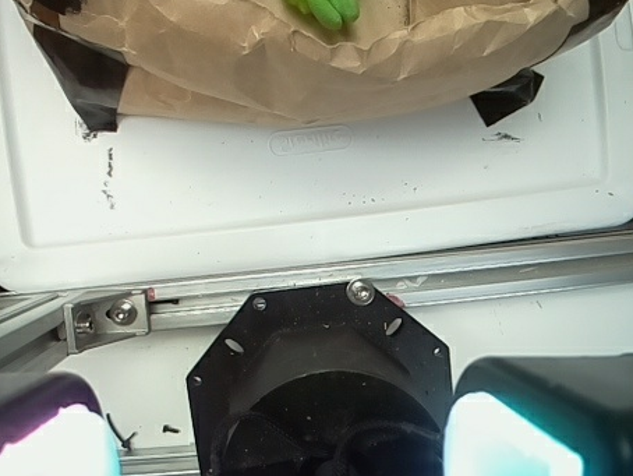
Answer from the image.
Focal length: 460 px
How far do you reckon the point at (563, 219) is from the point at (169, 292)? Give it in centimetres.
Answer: 24.9 cm
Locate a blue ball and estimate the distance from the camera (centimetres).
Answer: Blue ball not found
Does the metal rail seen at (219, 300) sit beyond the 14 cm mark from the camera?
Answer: Yes
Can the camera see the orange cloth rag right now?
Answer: No
